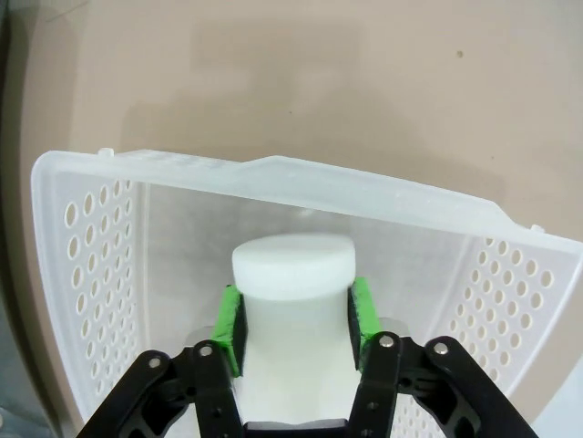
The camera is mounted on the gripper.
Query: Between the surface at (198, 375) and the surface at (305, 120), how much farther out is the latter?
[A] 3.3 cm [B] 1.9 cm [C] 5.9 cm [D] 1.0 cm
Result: [C] 5.9 cm
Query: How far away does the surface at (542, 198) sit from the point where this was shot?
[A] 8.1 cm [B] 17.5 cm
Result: [B] 17.5 cm
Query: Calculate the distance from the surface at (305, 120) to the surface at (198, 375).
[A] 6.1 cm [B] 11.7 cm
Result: [B] 11.7 cm
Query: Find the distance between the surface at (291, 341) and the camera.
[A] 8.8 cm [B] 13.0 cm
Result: [B] 13.0 cm
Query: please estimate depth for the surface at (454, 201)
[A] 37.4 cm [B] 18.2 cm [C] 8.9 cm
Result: [C] 8.9 cm
